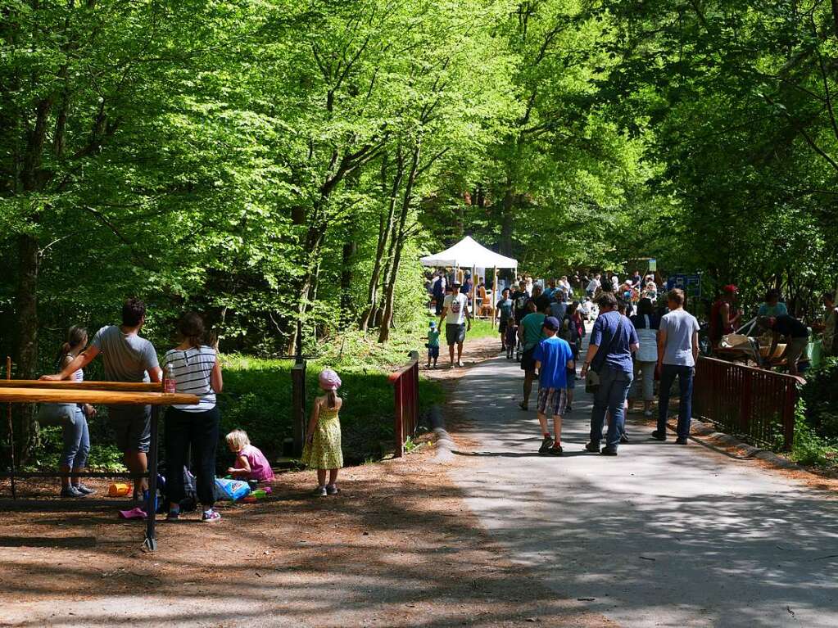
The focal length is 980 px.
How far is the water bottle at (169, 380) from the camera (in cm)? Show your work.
Edges: (169, 363), (169, 392)
Physical size ≈ 21.7 cm
Apparent size = 392 - 363 = 29 px
Distance = focal length · physical size / apparent size = 980 · 21.7 / 29 = 733.3 cm
